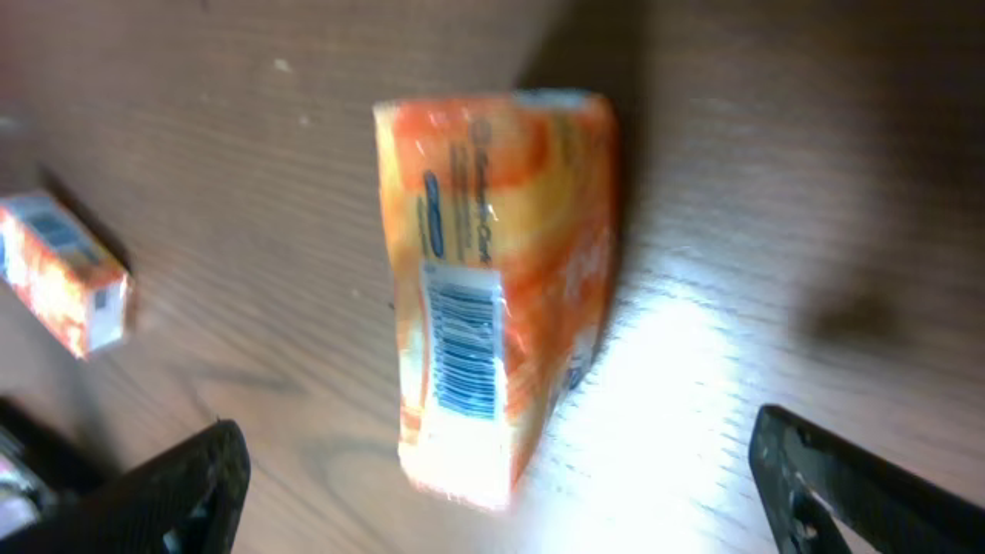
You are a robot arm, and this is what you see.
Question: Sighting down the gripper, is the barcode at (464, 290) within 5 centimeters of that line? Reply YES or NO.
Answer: YES.

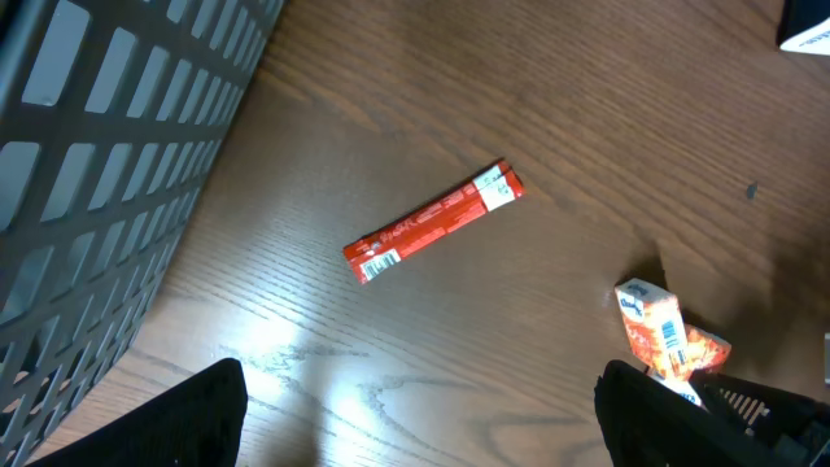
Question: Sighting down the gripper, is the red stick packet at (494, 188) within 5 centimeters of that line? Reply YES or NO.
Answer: NO.

